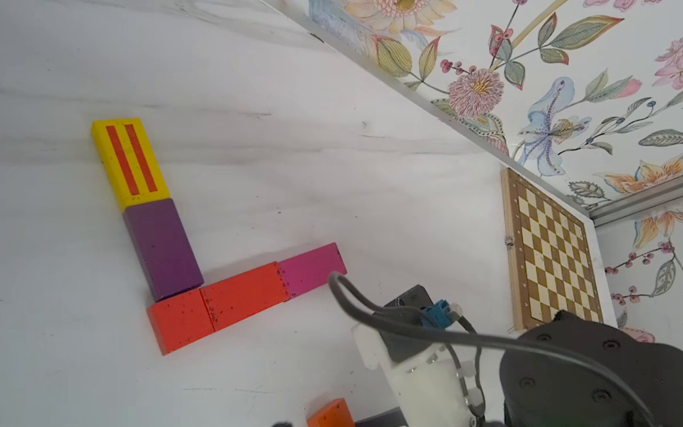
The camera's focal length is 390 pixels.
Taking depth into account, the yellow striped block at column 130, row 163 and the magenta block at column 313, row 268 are 0.14 m apart.
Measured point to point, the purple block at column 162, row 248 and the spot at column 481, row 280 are 0.36 m apart.
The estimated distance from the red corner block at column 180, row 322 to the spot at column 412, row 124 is 0.35 m.
